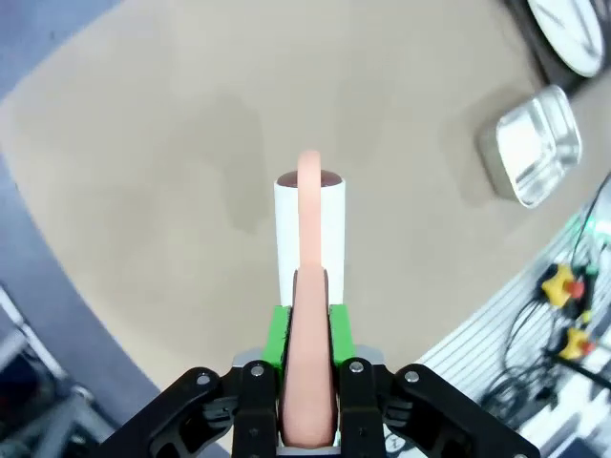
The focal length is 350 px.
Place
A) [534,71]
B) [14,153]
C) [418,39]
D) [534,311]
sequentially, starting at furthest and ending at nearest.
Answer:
1. [534,311]
2. [534,71]
3. [418,39]
4. [14,153]

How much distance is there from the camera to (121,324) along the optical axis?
36.4 centimetres

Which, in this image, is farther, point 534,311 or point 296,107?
point 534,311

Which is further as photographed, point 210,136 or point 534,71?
point 534,71

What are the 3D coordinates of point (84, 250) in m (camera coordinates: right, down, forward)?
(-0.250, 0.018, 0.339)

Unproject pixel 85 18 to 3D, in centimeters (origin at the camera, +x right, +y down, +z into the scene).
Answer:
(-80.7, -79.5, 91.2)

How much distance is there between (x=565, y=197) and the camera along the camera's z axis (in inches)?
18.83

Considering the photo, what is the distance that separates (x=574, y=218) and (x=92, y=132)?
3.206 feet

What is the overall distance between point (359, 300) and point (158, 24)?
40.4 cm

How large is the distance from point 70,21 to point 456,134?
4.439ft

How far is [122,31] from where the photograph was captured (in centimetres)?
30.4

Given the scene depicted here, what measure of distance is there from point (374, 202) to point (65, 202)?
36.0 cm

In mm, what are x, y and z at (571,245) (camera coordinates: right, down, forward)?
(672, 29, 692)

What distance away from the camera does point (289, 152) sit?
371 millimetres

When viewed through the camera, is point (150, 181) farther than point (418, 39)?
No

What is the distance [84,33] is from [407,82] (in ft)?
1.287

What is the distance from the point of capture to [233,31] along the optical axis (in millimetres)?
333

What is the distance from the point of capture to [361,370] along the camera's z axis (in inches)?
4.12

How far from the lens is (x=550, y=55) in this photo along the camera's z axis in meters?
0.430

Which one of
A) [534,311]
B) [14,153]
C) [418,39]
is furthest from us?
[534,311]

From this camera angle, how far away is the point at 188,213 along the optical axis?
1.177ft

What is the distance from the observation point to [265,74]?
0.350 m

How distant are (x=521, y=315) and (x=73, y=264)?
852 mm
